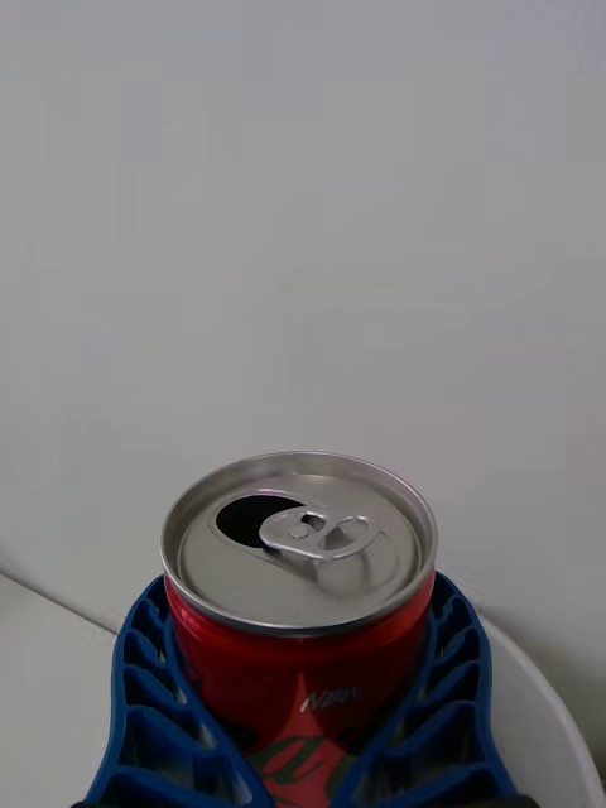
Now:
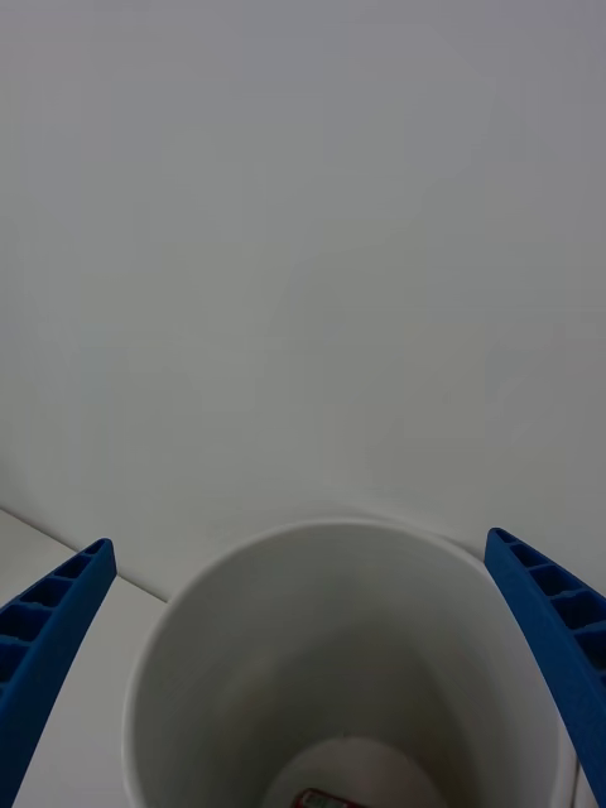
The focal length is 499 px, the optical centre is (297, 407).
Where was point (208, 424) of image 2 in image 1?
[191, 481]
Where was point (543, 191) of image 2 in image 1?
[548, 243]
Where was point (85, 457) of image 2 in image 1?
[61, 511]
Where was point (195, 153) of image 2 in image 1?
[162, 200]
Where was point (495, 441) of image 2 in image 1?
[503, 503]
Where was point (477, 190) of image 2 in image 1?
[475, 241]
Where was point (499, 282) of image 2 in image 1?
[502, 338]
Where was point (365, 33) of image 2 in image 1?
[344, 75]
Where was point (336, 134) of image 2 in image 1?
[316, 181]
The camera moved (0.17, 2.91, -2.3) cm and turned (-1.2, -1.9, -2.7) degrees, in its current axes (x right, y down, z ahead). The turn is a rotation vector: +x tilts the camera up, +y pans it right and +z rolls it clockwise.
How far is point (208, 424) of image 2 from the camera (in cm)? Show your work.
In image 1: (191, 481)
Lens distortion: small
With the camera's turn undone = (191, 481) rotated by (1.2, 1.9, 2.7) degrees = (205, 465)
Disparity in y = 465 - 424 = 41 px
Pixels from centre = 465 - 407 = 58 px
Depth = (focal length * move down - pixels from centre * move ahead) / disparity = (499 * 2.91 - 58 * (-2.3)) / 41 = (1452.09 - (-133.4)) / 41 = 1585.49 / 41 = 38.7 cm
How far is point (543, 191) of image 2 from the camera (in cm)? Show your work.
In image 1: (548, 243)
Lens distortion: small
With the camera's turn undone = (548, 243) rotated by (1.2, 1.9, 2.7) degrees = (579, 241)
Disparity in y = 241 - 191 = 50 px
Pixels from centre = 241 - 407 = -166 px
Depth = (focal length * move down - pixels from centre * move ahead) / disparity = (499 * 2.91 - (-166) * (-2.3)) / 50 = (1452.09 - 381.8) / 50 = 1070.29 / 50 = 21.4 cm
